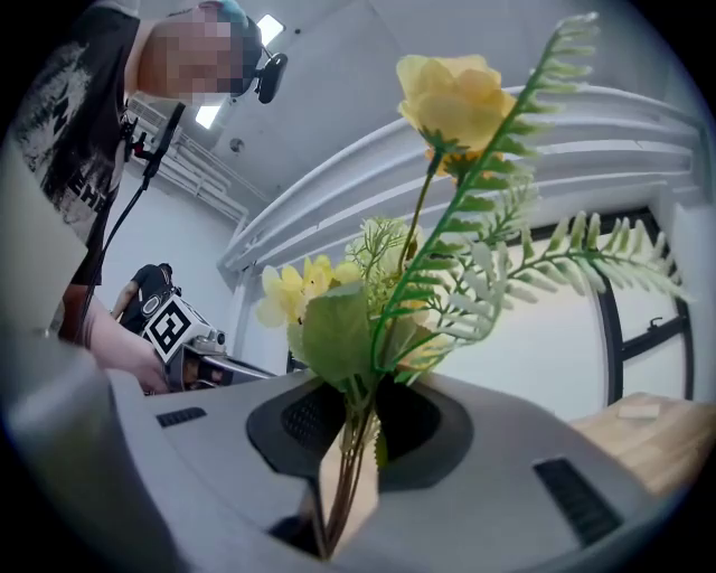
pixel (x=208, y=245) distance from lens	1.88 m.
pixel (x=271, y=181) or pixel (x=359, y=186) in front	Pixel (x=359, y=186).
pixel (x=228, y=287) ↔ pixel (x=250, y=269) distance	0.51 m.
camera range to pixel (x=404, y=157)	0.74 m.
3D distance between pixel (x=271, y=181) and pixel (x=359, y=186)	1.84 m.
camera depth of pixel (x=281, y=179)	1.96 m.
